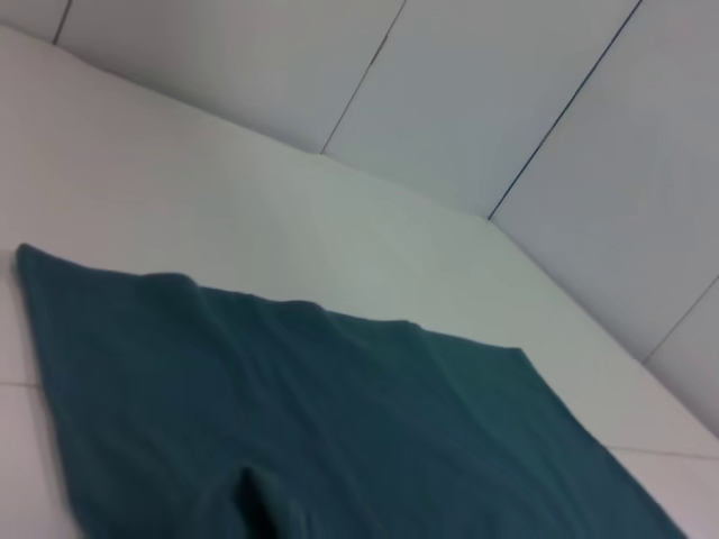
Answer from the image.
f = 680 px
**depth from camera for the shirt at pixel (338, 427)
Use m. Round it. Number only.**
0.46

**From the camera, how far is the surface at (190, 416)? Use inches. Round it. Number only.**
15

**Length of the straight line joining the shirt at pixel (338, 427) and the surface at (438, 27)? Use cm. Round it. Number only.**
70

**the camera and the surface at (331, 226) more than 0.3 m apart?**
Yes

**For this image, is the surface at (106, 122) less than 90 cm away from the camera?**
Yes

